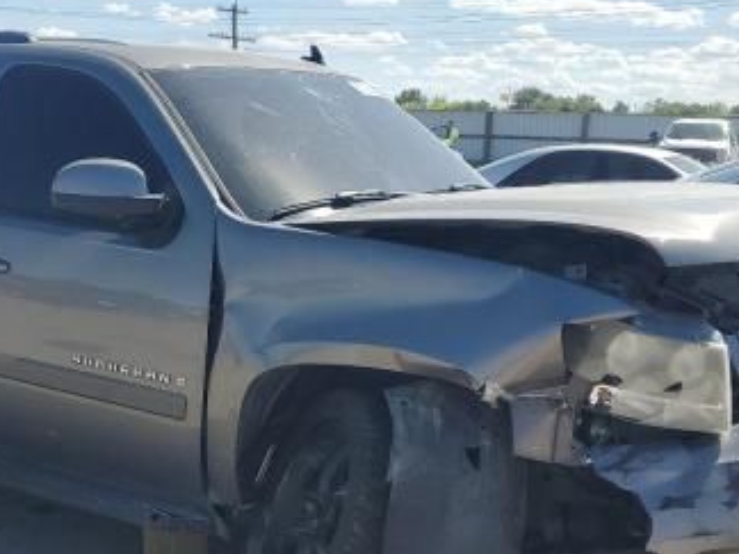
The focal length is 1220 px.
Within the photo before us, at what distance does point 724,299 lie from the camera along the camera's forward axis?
3.96 metres

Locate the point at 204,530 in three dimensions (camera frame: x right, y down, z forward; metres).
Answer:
(-0.56, 0.86, 4.07)

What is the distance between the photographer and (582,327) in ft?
11.2

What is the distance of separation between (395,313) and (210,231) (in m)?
0.76

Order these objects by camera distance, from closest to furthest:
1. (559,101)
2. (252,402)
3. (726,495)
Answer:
(726,495), (252,402), (559,101)

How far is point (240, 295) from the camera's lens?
12.8 feet

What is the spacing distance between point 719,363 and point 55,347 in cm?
226

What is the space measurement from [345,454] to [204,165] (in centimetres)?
112

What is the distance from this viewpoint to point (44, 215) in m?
4.46

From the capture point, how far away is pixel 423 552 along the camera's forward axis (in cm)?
350

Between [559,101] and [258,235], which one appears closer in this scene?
[258,235]

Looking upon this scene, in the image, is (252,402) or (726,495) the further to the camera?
(252,402)

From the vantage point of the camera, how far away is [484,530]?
3.50 meters

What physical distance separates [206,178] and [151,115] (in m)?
0.36

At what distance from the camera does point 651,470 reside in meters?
3.30

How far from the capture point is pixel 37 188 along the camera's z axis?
4.51m

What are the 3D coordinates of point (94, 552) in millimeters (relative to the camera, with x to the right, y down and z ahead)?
(-1109, 1117, 4821)

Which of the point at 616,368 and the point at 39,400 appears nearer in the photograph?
the point at 616,368

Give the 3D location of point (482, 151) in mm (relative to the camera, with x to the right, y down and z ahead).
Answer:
(3949, -4426, 44243)

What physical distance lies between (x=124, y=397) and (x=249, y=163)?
928mm

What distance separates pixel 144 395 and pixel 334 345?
816mm

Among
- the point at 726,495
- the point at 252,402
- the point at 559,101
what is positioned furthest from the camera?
the point at 559,101

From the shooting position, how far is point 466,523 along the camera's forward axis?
3.50 metres
